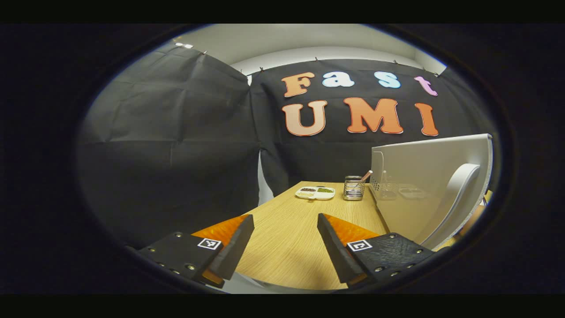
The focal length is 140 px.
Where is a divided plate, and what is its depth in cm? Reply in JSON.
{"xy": [314, 192], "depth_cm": 59.2}
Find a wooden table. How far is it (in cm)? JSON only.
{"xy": [291, 247], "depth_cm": 23.2}
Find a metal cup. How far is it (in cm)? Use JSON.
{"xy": [354, 188], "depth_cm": 48.8}
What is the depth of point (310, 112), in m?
0.927
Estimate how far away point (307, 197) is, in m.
0.533
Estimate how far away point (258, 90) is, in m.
1.169
